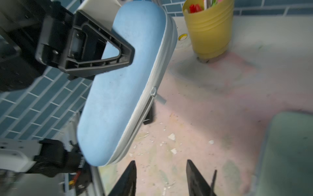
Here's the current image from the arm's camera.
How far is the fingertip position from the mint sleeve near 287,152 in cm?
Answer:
22.9 centimeters
